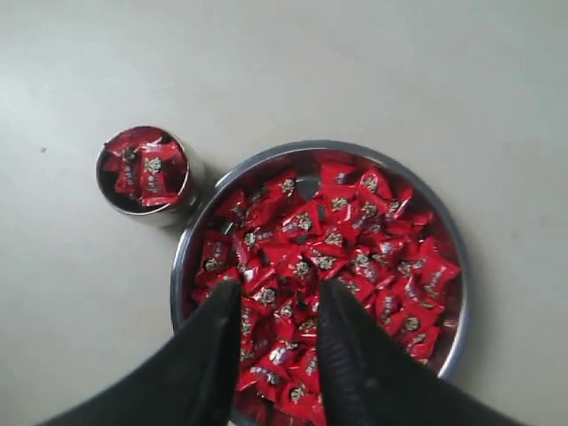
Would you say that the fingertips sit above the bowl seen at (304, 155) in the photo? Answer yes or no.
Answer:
no
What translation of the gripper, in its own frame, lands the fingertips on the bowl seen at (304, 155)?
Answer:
2.2 centimetres right, then 2.4 centimetres down, then 24.7 centimetres forward
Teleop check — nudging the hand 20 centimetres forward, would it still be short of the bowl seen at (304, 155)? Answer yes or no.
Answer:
yes
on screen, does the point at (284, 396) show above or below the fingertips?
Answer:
below
